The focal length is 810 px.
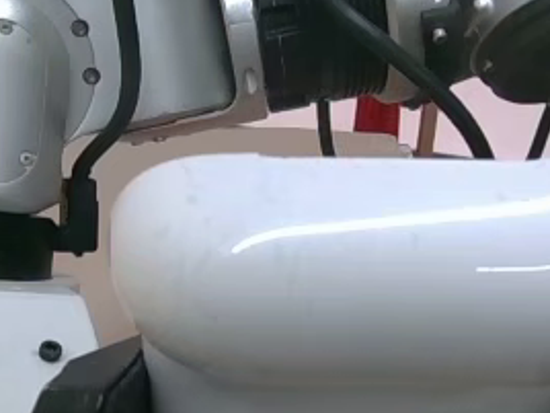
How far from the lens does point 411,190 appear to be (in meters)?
0.079

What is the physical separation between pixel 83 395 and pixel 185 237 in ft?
0.065

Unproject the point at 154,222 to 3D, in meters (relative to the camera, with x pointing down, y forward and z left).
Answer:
(0.002, 0.079, 0.012)

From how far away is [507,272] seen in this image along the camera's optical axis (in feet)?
0.243

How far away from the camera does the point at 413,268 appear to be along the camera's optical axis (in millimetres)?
74

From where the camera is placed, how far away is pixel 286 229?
0.251ft

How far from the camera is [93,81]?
250 millimetres

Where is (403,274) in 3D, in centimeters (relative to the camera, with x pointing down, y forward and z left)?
(0.6, 7.4, -1.2)

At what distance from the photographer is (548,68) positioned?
0.859 ft

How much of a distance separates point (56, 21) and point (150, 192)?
0.174 meters

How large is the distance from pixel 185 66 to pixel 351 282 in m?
0.196

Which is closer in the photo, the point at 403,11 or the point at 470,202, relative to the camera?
the point at 470,202

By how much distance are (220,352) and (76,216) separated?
0.609 feet

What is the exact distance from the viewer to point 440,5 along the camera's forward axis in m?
0.263

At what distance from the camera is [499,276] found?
7.4 cm

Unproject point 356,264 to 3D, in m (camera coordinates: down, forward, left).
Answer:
(0.005, 0.075, -0.007)

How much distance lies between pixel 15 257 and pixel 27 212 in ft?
0.045

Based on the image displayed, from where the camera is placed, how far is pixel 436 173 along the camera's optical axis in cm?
8.1

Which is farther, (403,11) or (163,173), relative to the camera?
(403,11)
